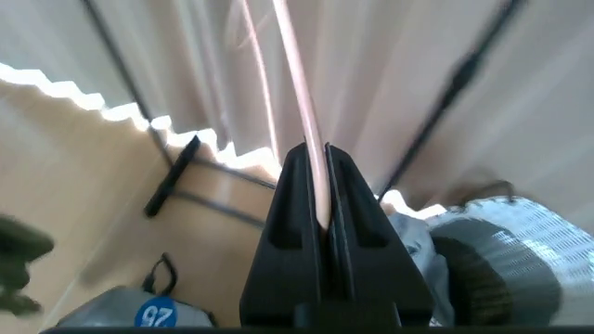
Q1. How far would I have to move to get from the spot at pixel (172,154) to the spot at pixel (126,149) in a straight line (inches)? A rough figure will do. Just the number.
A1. 7

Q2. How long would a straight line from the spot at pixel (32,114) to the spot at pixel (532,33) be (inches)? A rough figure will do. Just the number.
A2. 67

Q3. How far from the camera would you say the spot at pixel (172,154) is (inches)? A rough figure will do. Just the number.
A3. 47

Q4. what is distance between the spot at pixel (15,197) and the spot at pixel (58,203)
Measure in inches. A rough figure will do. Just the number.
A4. 7

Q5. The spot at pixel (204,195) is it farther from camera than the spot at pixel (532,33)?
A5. Yes.

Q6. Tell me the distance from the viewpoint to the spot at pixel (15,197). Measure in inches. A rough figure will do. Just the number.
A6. 43

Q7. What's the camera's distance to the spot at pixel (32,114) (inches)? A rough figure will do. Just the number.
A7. 50

